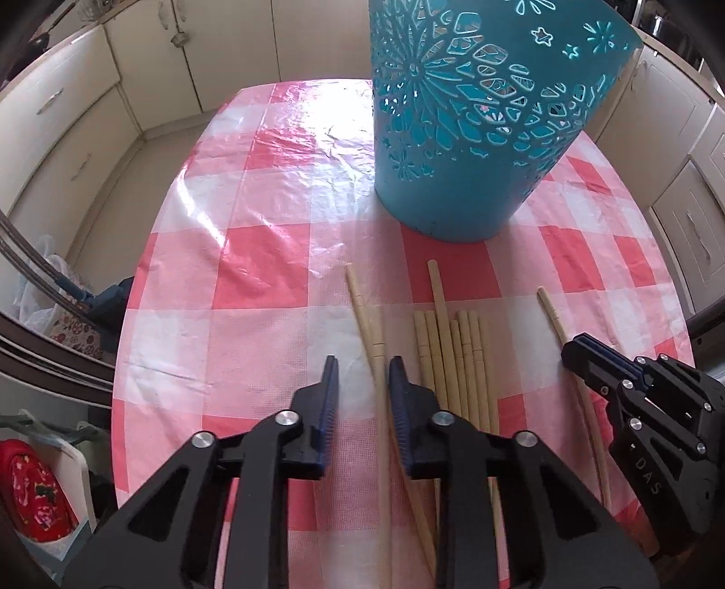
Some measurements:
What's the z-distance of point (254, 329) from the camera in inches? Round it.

5

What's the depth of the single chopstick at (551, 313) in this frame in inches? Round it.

6

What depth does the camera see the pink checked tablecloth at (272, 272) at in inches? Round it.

6

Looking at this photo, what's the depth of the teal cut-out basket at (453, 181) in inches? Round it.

5

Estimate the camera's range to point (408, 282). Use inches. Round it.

6

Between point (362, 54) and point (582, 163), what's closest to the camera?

point (582, 163)

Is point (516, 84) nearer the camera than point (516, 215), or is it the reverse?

point (516, 84)

